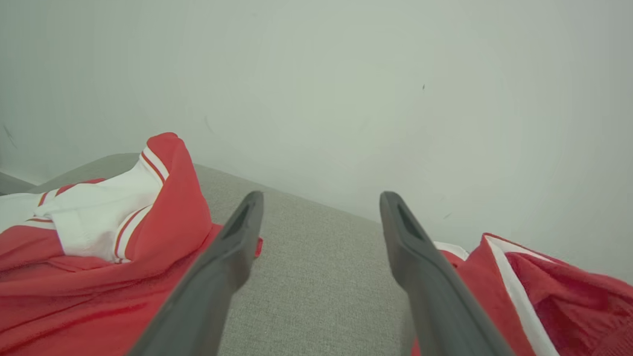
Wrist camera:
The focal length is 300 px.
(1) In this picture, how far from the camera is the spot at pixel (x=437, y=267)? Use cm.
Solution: 7.3 cm
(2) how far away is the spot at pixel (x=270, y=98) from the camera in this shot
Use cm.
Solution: 59.0 cm
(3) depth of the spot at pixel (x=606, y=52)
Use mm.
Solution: 535 mm
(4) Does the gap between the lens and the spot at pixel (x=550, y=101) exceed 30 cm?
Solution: yes
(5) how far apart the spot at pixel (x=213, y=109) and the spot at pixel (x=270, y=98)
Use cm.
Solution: 11.9 cm
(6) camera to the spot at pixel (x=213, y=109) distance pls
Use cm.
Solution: 60.3 cm
